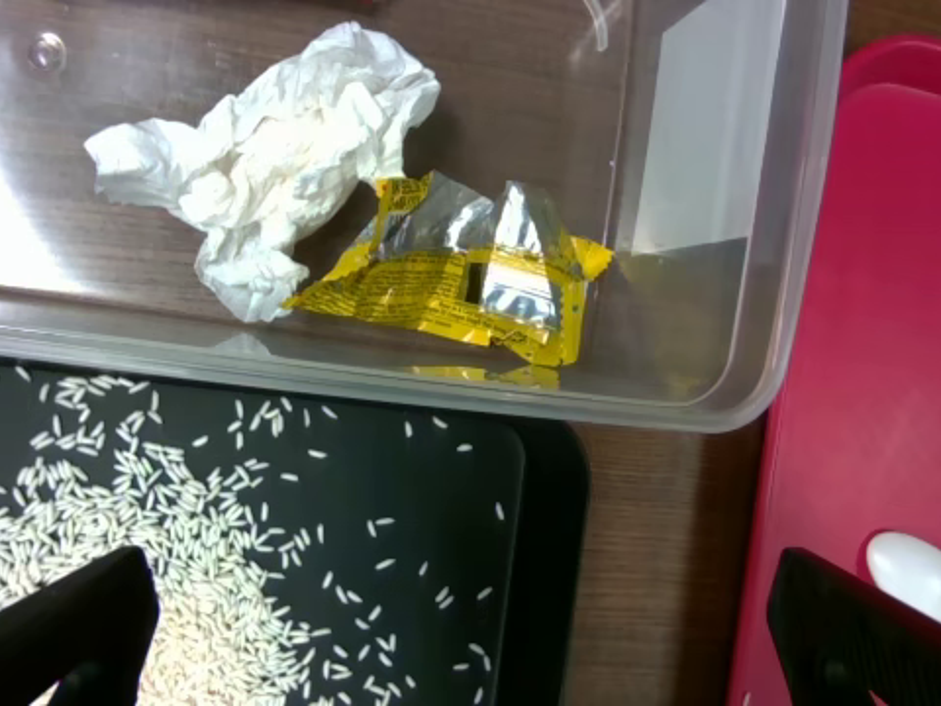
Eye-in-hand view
Operator: The gripper must shift which way to line up with the white spoon @ <918, 575>, left or right?
Robot: Right.
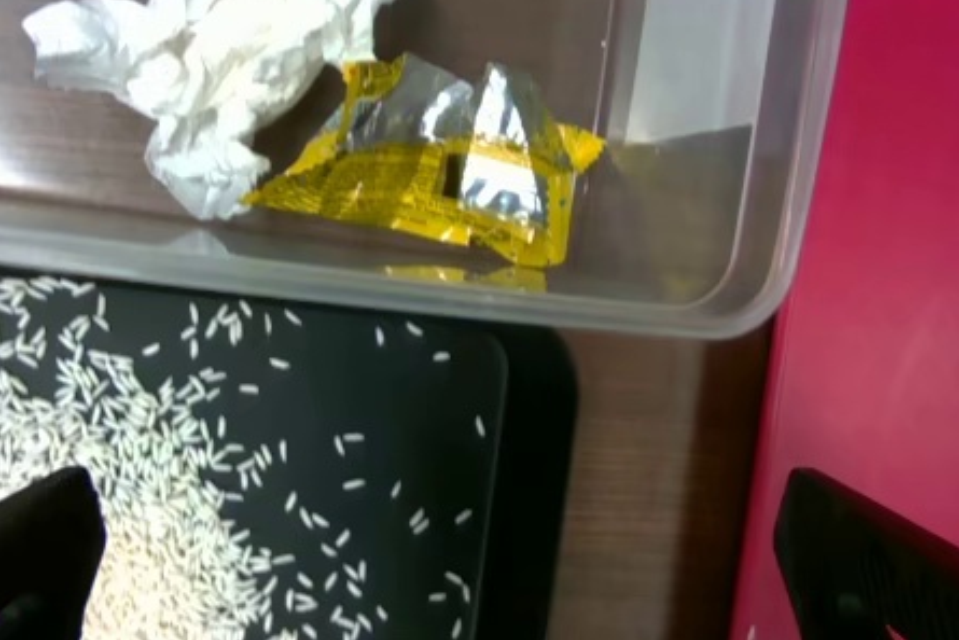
Operator: The gripper must shift which way to line up with the red tray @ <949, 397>, left or right?
Robot: Right.
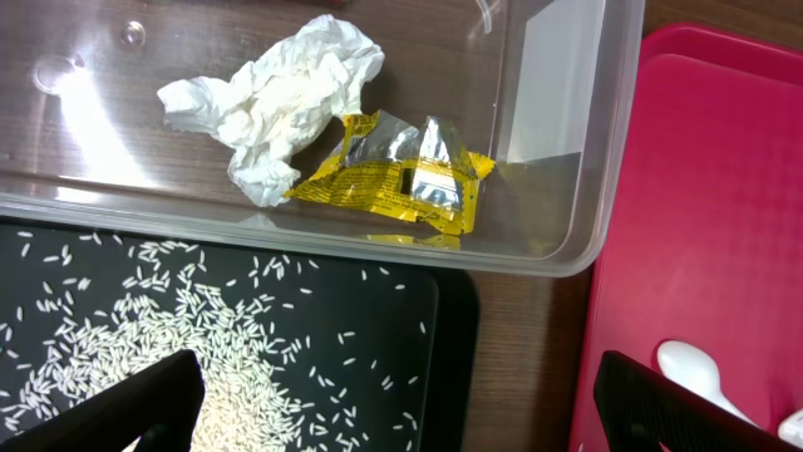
Operator: The gripper must shift which way to line up with the white tissue, left or right?
Robot: Left.
